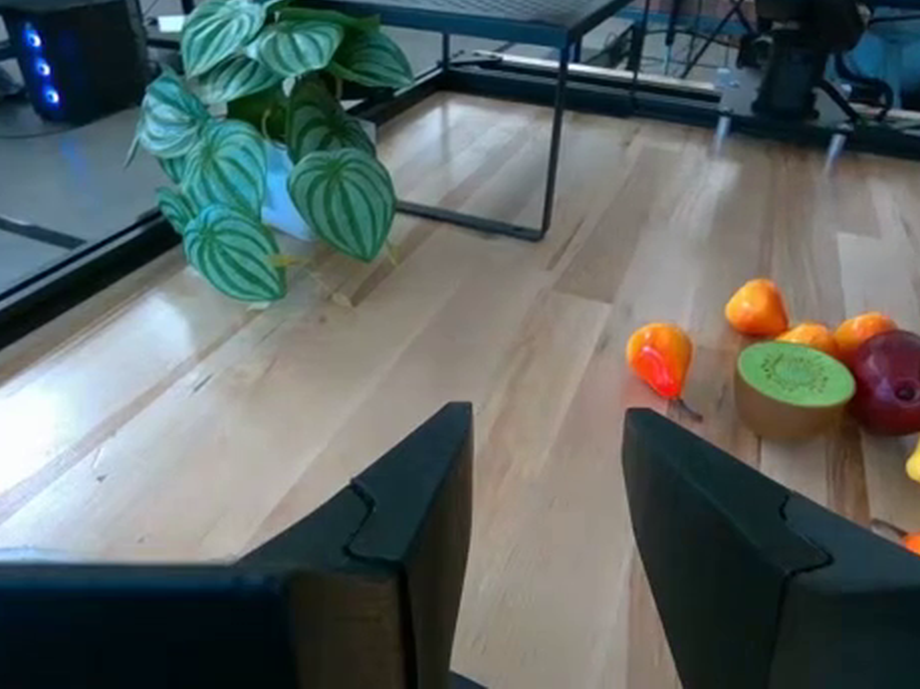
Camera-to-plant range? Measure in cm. 35.6 centimetres
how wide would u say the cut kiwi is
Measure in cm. 4.8 centimetres
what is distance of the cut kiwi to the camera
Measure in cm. 28.4 centimetres
